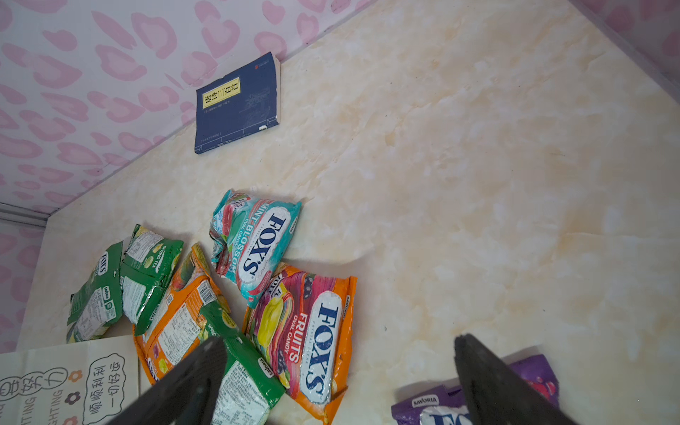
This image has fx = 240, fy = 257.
**Question:** If this photo were turned upside down, would the red-yellow pouch at pixel <298, 323> show up to the right or left of the purple pouch at pixel <534, 370>?
**Answer:** right

**Question:** If you trim the photo inward from its left edge, which gets cut off first, the red-yellow pouch at pixel <298, 323> or the purple pouch at pixel <534, 370>?
**Answer:** the red-yellow pouch

